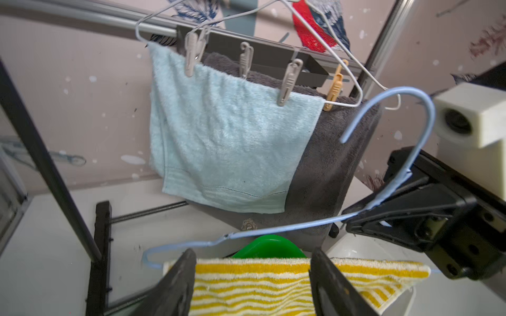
The camera's distance to the dark grey towel at pixel 331,159 comes out to 13 inches.
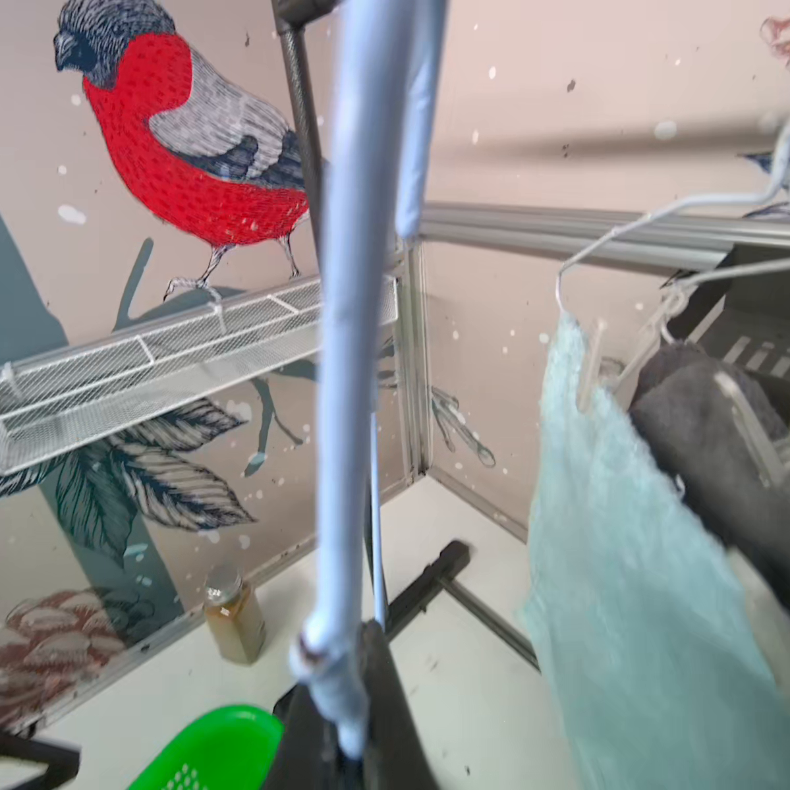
The camera's distance to the spice jar comes out to 20 inches.
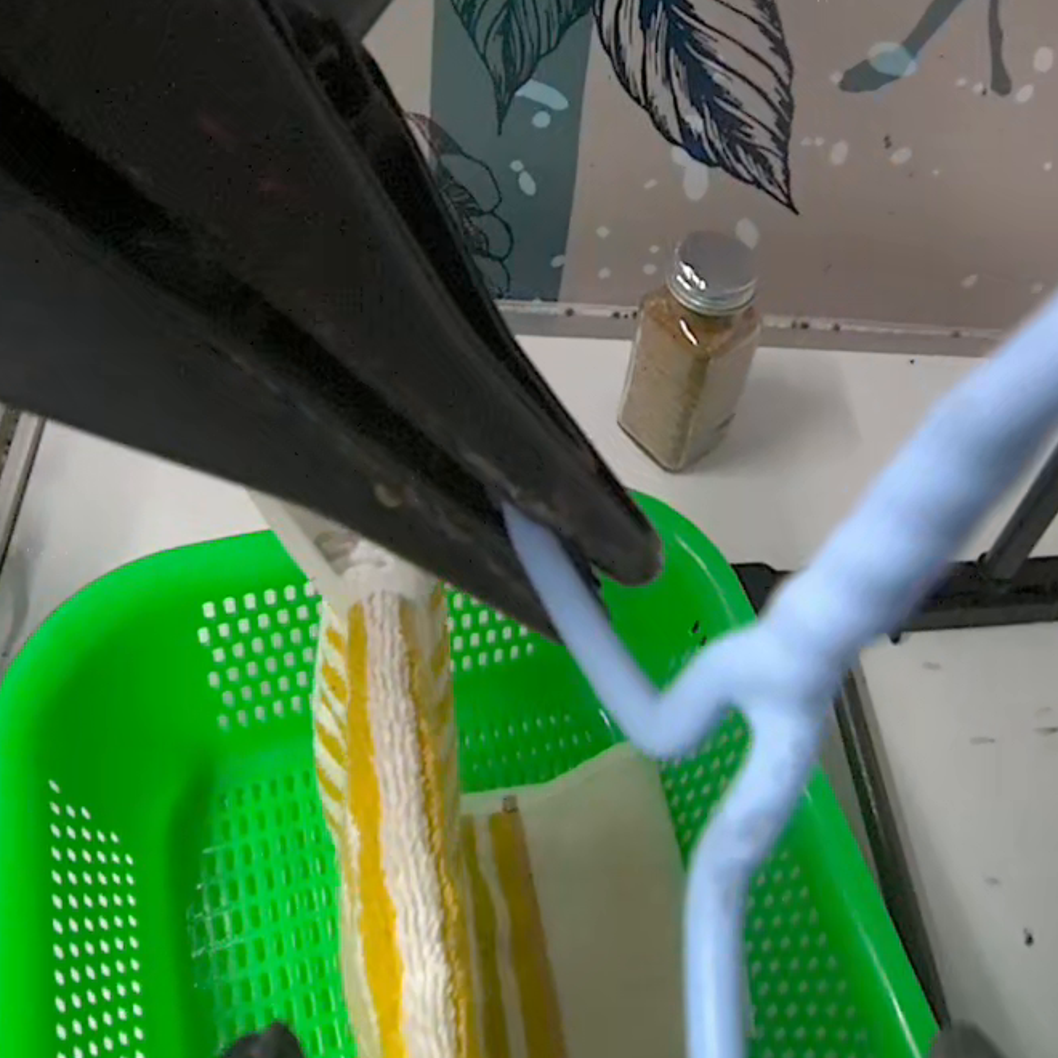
The camera's distance to the spice jar comes out to 20 inches.
